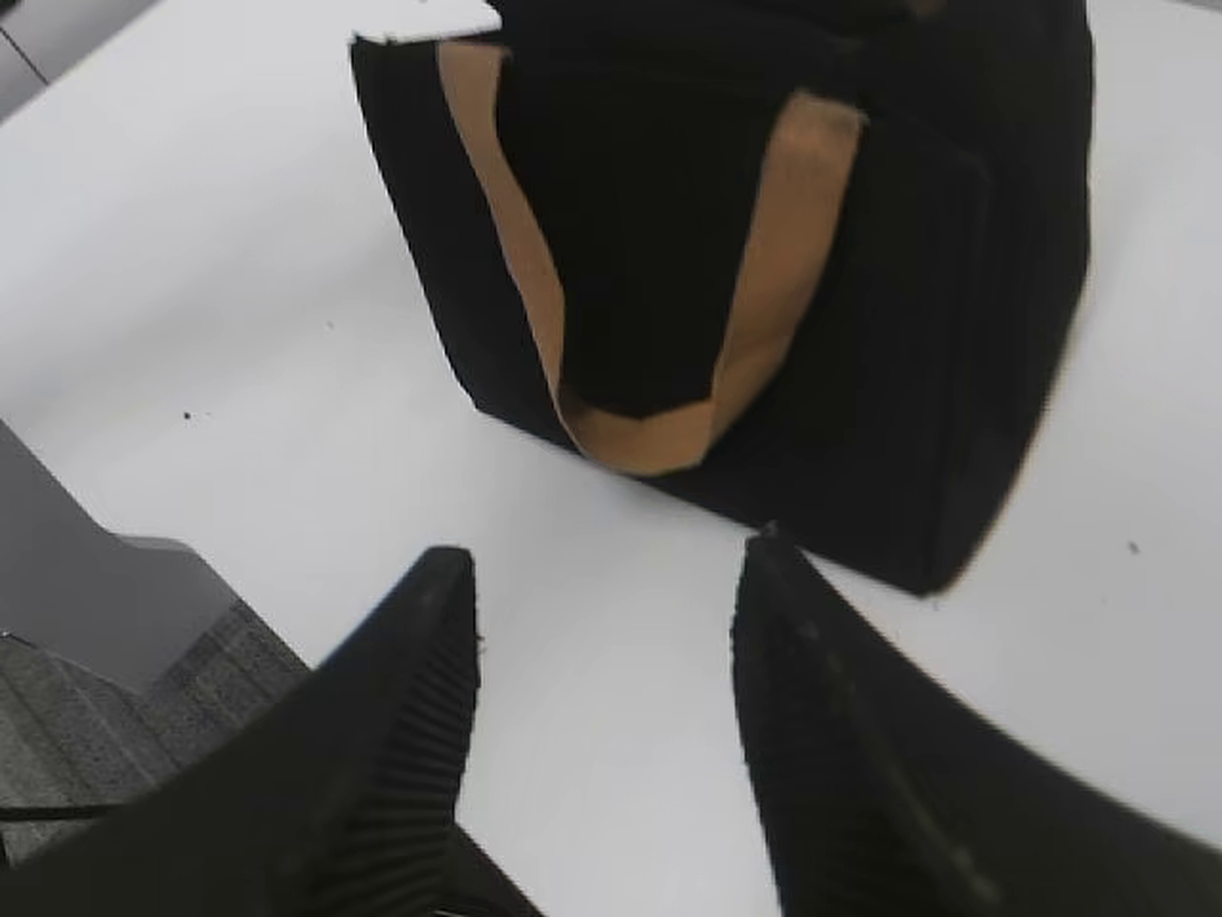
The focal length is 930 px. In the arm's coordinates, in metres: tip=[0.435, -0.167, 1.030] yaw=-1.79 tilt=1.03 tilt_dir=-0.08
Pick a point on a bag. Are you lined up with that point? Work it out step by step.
Bag: at (764, 191)
Spot straight below the gripper: (757, 895)
Error right in the image ≈ 0.032 m
Error up in the image ≈ 0.170 m
Image right, in the arm's axes = (cos(yaw), sin(yaw)) = (cos(-1.79), sin(-1.79)) = (-0.217, -0.976)
Image up, in the arm's axes = (-sin(yaw), cos(yaw)) = (0.976, -0.217)
Move = error right × image right + error up × image up = 0.032 × (-0.217, -0.976) + 0.170 × (0.976, -0.217) = (0.159, -0.068) m
Goal = tip + move = (0.435, -0.167) + (0.159, -0.068) = (0.594, -0.235) m
Length of the move = √(0.159² + (-0.068)²) = 0.173 m
Lined up (within 0.02 m)? 0.173 ≥ 0.02, so no
